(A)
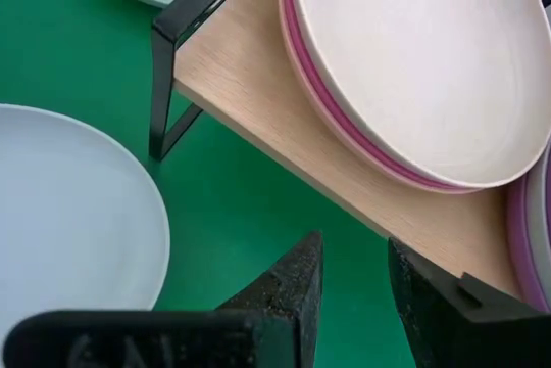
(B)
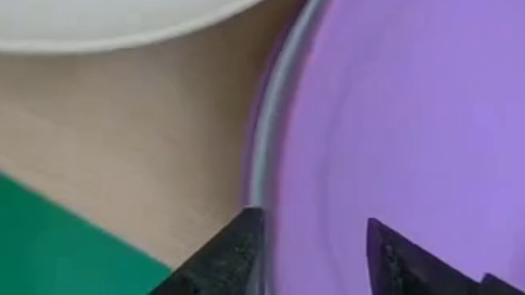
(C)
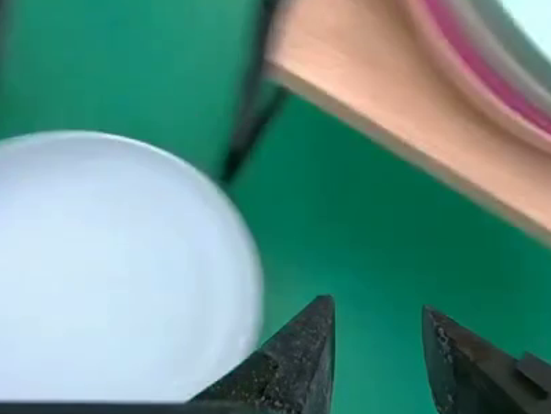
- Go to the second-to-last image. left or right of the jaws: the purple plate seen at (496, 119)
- Right.
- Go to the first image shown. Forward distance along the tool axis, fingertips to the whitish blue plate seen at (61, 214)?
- 4.8 in.
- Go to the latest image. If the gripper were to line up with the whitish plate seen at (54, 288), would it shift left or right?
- Left.
